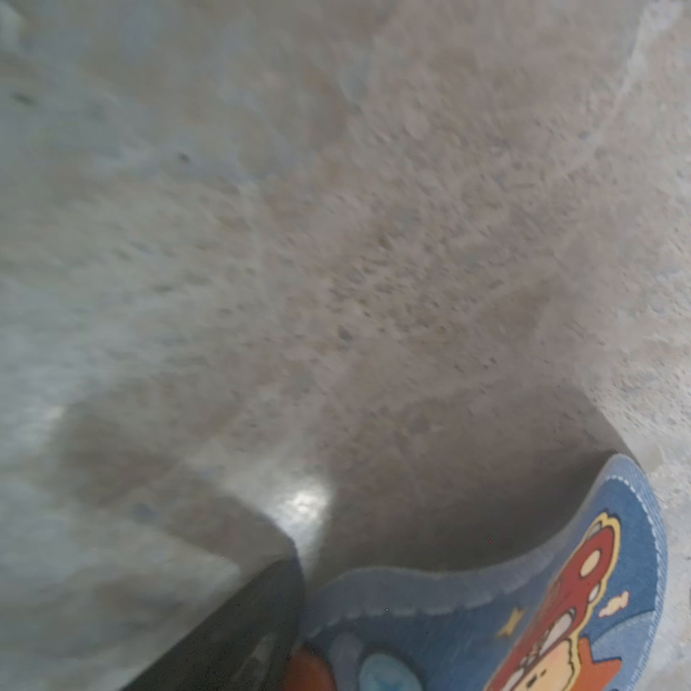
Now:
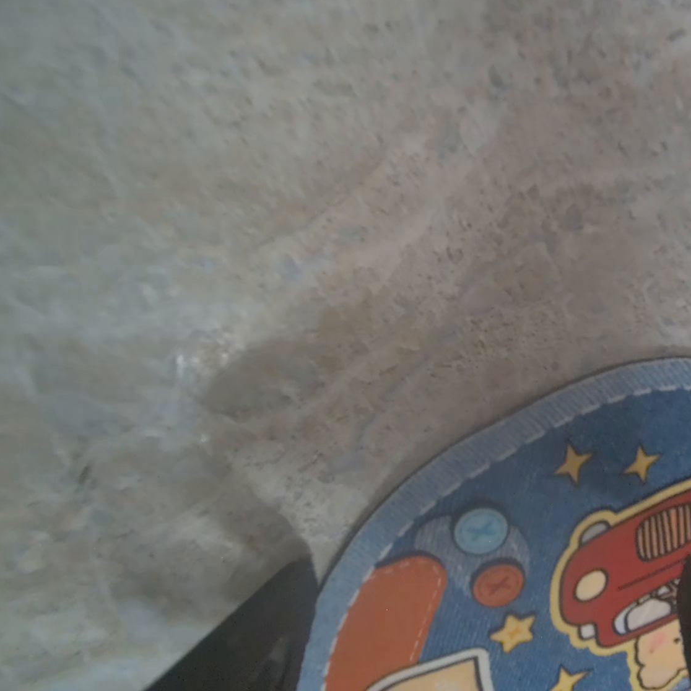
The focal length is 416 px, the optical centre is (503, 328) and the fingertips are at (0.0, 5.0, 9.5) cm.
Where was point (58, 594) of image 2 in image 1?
out of view
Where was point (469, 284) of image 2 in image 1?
[328, 490]
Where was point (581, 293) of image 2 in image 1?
[431, 476]
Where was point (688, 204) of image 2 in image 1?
[516, 397]
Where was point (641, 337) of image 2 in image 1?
[486, 499]
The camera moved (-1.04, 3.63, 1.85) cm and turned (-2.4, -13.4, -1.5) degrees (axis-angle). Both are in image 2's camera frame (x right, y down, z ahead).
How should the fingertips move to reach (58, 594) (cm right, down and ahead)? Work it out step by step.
Same point in image 1: out of view, so can't triangulate
Depth by eye ~ 8.0 cm
Right of the camera ~ -8.7 cm
Down from the camera ~ 4.8 cm
From the fingertips = (right, down, depth) - fingertips = (-8.7, 4.8, 8.0) - (0.0, 5.0, 9.5) = (-8.7, -0.2, -1.5) cm
Would the fingertips close on that exact spot? no
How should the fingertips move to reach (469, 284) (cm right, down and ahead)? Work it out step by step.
Same point in image 1: (328, 490)
Lens distortion: small, but non-square pixels can throw off triangulation
Depth by eye ~ 8.0 cm
Right of the camera = (x - centre x) * depth / focal length = (469 - 503) * 8.0 / 416 = -0.7 cm
Down from the camera = (y - centre y) * depth / focal length = (284 - 328) * 8.0 / 416 = -0.8 cm
From the fingertips = (right, down, depth) - fingertips = (-0.7, -0.8, 8.0) - (0.0, 5.0, 9.5) = (-0.7, -5.8, -1.5) cm
Would the fingertips close on that exact spot? no
